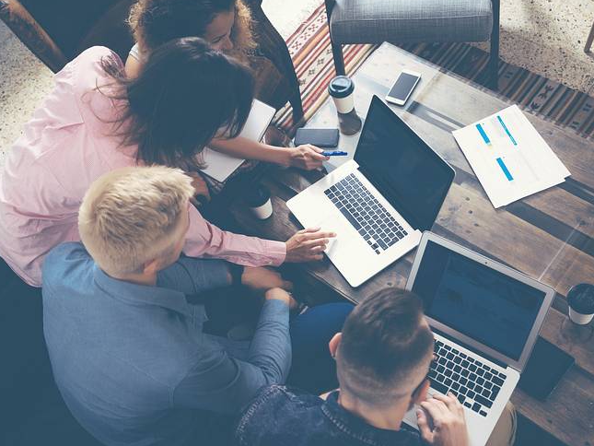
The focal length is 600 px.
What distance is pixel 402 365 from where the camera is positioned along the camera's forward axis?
1284 mm

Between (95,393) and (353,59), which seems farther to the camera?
(353,59)

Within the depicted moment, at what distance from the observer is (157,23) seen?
184 cm

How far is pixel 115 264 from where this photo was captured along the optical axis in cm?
140

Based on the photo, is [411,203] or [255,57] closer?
[411,203]

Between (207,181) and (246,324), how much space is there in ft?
1.71

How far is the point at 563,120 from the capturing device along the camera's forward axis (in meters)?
2.61

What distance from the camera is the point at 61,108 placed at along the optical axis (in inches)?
68.7

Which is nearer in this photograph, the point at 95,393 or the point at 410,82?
the point at 95,393

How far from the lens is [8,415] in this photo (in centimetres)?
176

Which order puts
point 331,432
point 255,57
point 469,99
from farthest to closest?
point 255,57
point 469,99
point 331,432

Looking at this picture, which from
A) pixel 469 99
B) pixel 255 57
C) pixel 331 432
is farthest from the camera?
pixel 255 57

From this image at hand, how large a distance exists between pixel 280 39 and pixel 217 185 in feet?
2.48

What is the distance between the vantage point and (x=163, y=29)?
6.06 feet

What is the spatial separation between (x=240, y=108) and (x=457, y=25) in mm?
1099

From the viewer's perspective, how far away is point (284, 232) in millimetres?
1841

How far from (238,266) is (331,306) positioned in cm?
38

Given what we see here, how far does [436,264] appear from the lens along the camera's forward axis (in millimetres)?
1527

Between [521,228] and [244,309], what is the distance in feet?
3.25

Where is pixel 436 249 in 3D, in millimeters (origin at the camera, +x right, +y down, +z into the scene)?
(354, 67, 1513)

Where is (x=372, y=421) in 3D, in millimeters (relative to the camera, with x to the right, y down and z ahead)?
(167, 437, 1314)

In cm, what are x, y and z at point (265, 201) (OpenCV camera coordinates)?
(-9, -7, 180)

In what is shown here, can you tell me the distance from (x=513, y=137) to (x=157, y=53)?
1.07 metres
